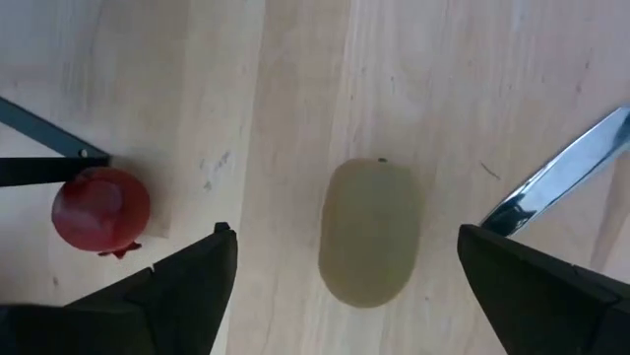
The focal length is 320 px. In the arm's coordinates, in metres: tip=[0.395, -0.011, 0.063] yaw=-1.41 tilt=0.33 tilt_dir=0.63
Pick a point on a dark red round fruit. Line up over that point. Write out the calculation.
Dark red round fruit: at (101, 210)
Going straight down, the gripper lands at: (351, 223)
Offset right in the image ≈ -0.131 m
Offset up in the image ≈ 0.002 m
Image right, in the arm's axes = (cos(yaw), sin(yaw)) = (cos(-1.41), sin(-1.41)) = (0.160, -0.987)
Image up, in the arm's axes = (-sin(yaw), cos(yaw)) = (0.987, 0.160)
Move = offset right × image right + offset up × image up = -0.131 × (0.160, -0.987) + 0.002 × (0.987, 0.160) = (-0.019, 0.130) m
Target = tip + move = (0.395, -0.011) + (-0.019, 0.130) = (0.376, 0.119) m
Distance to move = √((-0.019)² + 0.130²) = 0.131 m
Lined up before the move (within 0.02 m)? 0.131 ≥ 0.02, so no
